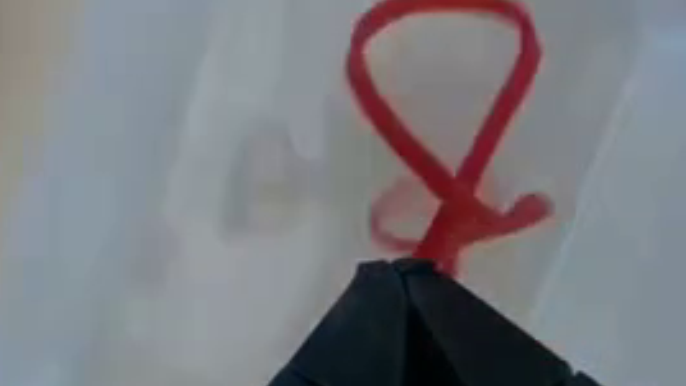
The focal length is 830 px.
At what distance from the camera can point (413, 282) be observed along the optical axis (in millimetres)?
99

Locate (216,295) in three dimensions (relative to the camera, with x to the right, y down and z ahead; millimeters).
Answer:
(-36, 28, 232)

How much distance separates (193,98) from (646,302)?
0.14 meters

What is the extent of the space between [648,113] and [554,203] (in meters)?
0.03

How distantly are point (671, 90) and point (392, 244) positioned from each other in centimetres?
8.4

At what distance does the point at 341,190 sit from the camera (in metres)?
0.23

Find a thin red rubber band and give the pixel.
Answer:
[444, 129]

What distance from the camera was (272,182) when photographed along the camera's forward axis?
0.23m

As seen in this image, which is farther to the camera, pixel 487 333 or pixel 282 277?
pixel 282 277

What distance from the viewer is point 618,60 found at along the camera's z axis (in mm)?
221

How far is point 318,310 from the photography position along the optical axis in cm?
23.2

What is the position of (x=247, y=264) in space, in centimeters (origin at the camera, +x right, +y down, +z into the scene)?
(-2.7, 2.0, 23.0)

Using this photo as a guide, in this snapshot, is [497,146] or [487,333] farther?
[497,146]

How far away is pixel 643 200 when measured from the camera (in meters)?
0.23

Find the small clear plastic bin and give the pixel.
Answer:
[554, 75]

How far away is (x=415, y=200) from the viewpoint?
0.744 ft

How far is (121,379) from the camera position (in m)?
0.24

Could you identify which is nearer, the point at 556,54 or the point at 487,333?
the point at 487,333

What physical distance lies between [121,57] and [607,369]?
0.16 meters
